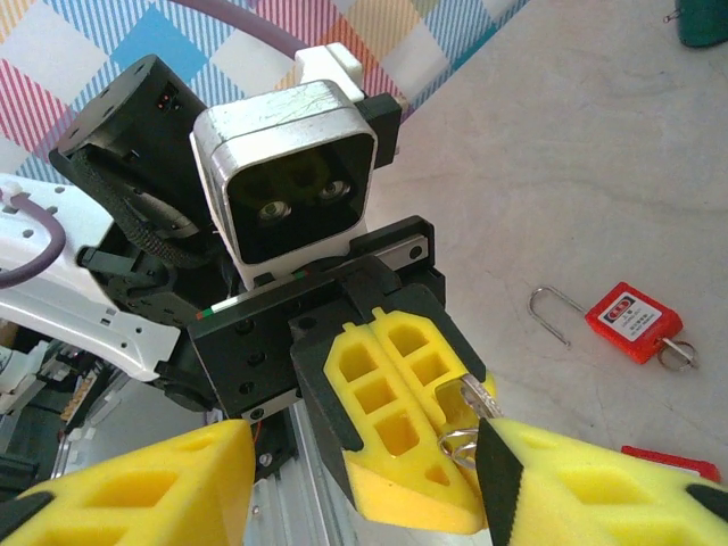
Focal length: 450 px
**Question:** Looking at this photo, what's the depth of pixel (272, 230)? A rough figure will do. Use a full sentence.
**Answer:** The distance between the lens and pixel (272, 230) is 5 inches.

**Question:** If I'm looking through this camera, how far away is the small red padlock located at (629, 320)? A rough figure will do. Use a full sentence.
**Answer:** The small red padlock located at (629, 320) sits 12 inches from the camera.

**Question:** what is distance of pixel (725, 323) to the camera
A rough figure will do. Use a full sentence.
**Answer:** The camera is separated from pixel (725, 323) by 11 inches.

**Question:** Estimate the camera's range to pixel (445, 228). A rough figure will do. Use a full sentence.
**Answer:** From the lens, pixel (445, 228) is about 20 inches away.

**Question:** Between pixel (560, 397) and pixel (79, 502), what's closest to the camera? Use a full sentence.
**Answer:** Between pixel (560, 397) and pixel (79, 502), the one more in the foreground is pixel (79, 502).

